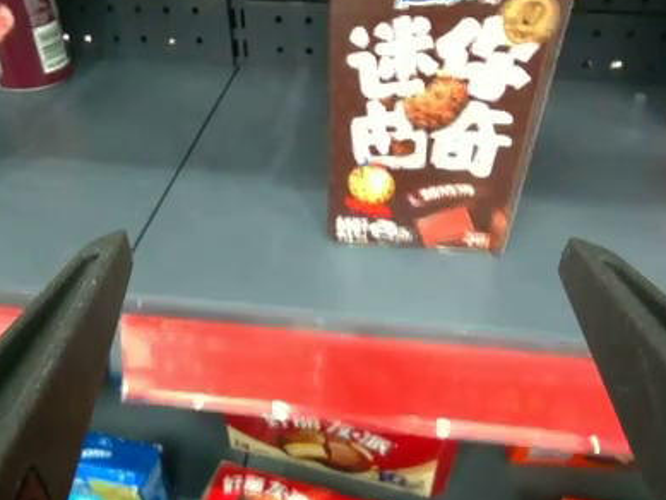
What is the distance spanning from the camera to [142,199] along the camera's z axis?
317 mm

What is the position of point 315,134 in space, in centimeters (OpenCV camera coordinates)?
(-1.1, -7.5, 37.0)

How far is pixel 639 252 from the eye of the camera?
0.285 m

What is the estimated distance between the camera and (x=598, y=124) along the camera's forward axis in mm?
385

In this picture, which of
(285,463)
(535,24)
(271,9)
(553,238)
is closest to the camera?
(535,24)

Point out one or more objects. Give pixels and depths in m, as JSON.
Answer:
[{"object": "brown cookie box", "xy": [442, 98], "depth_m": 0.230}]

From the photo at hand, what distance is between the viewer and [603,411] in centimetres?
23.7

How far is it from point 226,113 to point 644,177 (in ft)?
0.870

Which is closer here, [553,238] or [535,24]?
[535,24]

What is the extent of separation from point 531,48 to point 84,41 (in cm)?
38.7

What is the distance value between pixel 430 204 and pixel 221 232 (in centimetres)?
10.7

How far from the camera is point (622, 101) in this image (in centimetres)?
41.1

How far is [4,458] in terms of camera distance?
0.067 metres

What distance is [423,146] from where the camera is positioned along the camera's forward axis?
245 mm

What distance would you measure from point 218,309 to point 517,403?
13.5 centimetres

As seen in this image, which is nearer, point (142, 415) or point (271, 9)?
point (271, 9)

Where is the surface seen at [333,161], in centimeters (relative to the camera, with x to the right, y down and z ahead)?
(0.0, -3.9, 25.5)

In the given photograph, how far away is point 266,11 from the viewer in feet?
1.410
